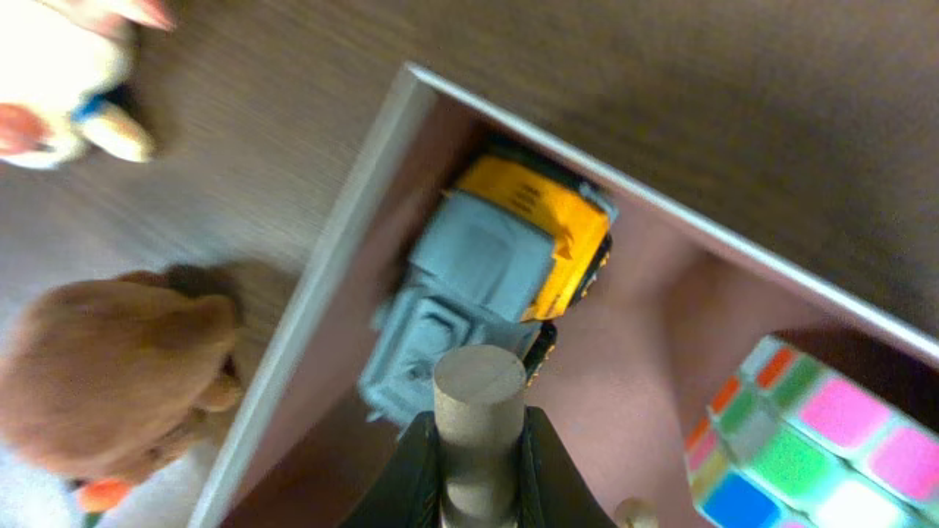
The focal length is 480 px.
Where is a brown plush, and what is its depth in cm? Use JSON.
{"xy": [115, 380], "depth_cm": 21.7}
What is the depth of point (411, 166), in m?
0.150
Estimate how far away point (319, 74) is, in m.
0.245
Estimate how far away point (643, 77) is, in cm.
19.3
